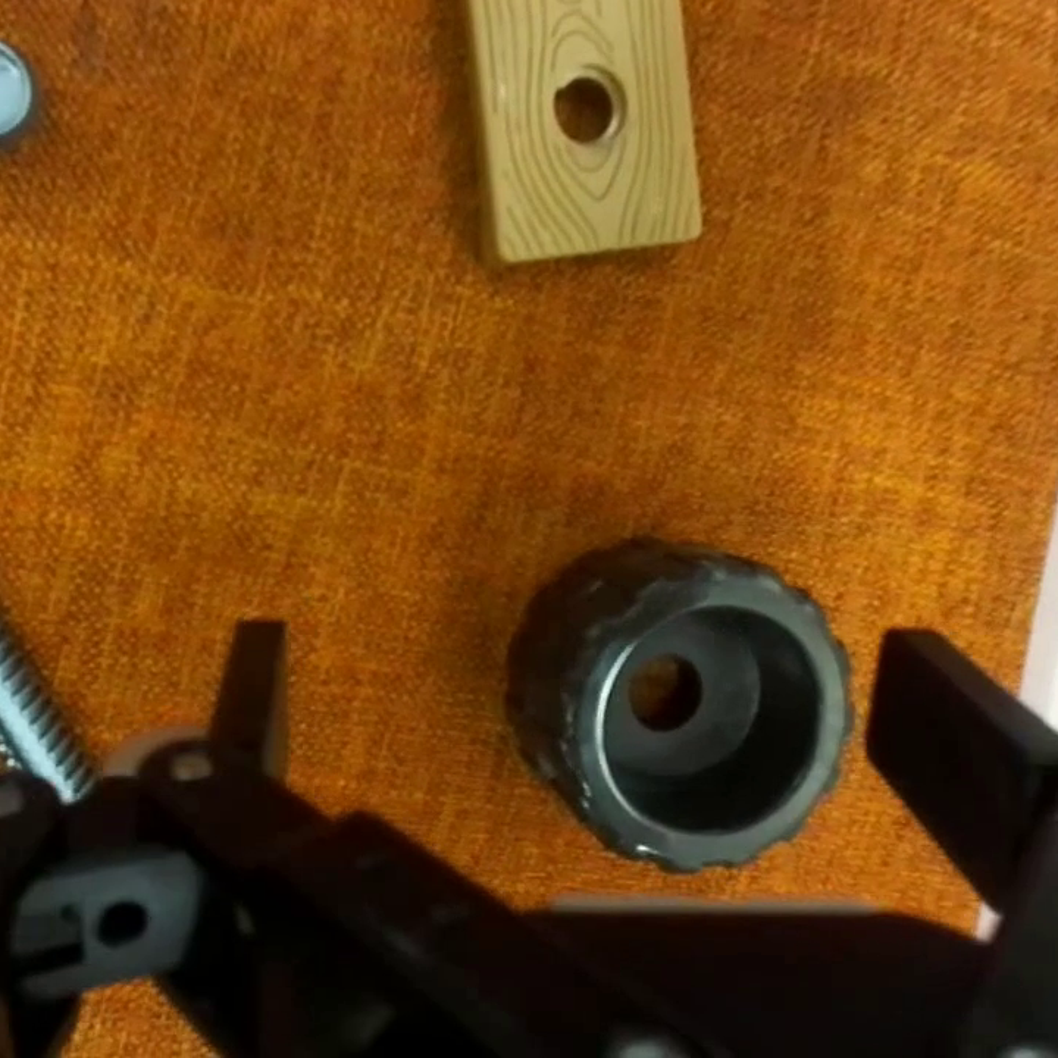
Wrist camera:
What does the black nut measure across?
6.0 centimetres
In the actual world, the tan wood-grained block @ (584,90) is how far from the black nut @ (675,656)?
10.4 centimetres
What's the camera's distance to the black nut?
20.3 centimetres
